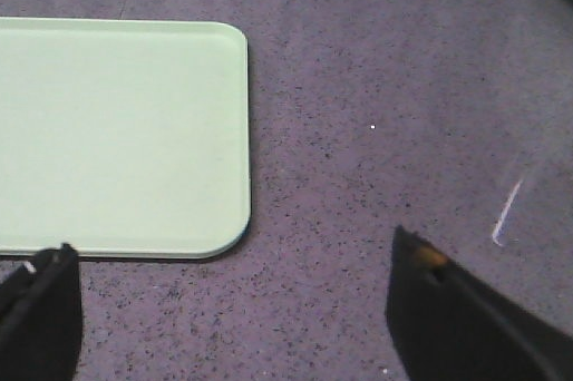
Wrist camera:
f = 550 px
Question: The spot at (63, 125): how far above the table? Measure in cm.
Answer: Around 0.0 cm

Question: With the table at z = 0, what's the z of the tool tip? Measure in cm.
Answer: Around 18.5 cm

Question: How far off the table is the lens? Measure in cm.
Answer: Around 28.7 cm

